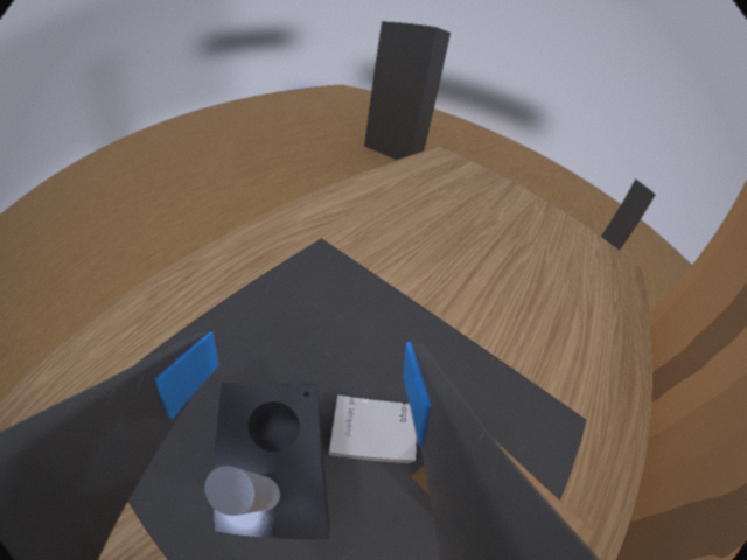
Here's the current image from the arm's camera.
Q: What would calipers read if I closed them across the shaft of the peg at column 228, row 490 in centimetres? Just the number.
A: 2.2
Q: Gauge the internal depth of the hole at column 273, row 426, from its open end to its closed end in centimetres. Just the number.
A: 2.6
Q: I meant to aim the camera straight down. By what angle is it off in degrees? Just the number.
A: 44
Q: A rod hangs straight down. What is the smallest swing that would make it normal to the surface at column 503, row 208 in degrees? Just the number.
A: 0
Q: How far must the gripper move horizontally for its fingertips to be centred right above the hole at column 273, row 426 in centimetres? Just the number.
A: 2.9
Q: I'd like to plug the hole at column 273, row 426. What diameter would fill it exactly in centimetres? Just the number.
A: 3.5
